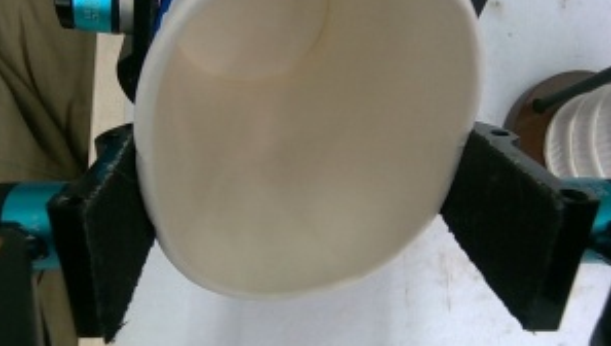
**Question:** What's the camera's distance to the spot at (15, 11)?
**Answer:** 290mm

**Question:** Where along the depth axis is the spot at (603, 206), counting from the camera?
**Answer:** 76mm

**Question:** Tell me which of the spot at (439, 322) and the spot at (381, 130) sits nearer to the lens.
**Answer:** The spot at (381, 130)

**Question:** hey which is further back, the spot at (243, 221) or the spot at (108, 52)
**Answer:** The spot at (108, 52)

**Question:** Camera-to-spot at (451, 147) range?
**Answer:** 96mm

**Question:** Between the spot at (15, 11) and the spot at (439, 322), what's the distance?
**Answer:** 331mm

